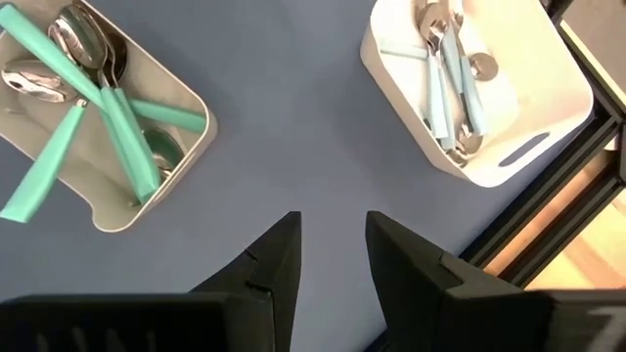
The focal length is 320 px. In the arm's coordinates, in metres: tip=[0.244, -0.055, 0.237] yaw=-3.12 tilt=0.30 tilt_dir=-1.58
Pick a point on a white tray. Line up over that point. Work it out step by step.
White tray: pixel (548, 98)
Going straight down, the gripper lands at: (319, 179)
Error right in the image ≈ 0.232 m
Error up in the image ≈ 0.085 m
Image right, in the arm's axes = (cos(yaw), sin(yaw)) = (cos(-3.12), sin(-3.12)) = (-1.000, -0.022)
Image up, in the arm's axes = (-sin(yaw), cos(yaw)) = (0.022, -1.000)
Move = error right × image right + error up × image up = 0.232 × (-1.000, -0.022) + 0.085 × (0.022, -1.000) = (-0.230, -0.090) m
Target = tip + move = (0.244, -0.055) + (-0.230, -0.090) = (0.014, -0.145) m
Length of the move = √((-0.230)² + (-0.090)²) = 0.247 m
Already lined up (within 0.02 m)? 0.247 ≥ 0.02, so no
